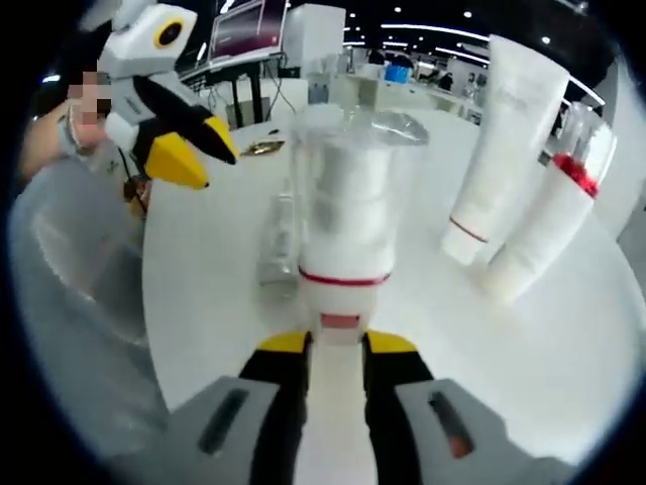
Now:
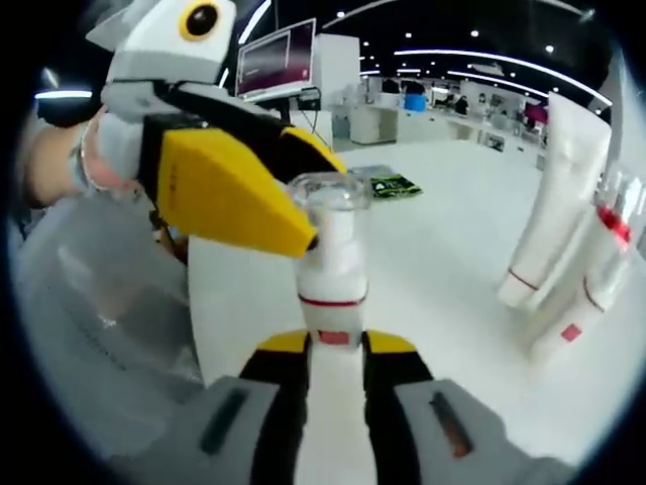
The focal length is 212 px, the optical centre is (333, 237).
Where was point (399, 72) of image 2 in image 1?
[385, 44]
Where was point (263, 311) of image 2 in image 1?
[202, 253]
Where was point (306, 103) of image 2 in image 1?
[286, 71]
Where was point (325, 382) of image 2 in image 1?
[245, 318]
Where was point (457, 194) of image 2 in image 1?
[415, 153]
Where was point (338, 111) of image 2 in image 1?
[317, 79]
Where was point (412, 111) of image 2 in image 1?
[392, 82]
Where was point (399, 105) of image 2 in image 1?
[379, 76]
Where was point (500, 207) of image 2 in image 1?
[461, 169]
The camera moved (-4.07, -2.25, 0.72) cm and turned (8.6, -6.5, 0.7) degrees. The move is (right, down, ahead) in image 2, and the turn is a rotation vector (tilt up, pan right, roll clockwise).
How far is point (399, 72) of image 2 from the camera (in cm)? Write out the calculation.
In image 1: (385, 44)
Lens distortion: too large to triangulate
Depth ≈ 402.1 cm
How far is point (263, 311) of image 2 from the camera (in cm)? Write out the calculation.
In image 1: (202, 253)
Lens distortion: too large to triangulate
Depth ≈ 16.8 cm
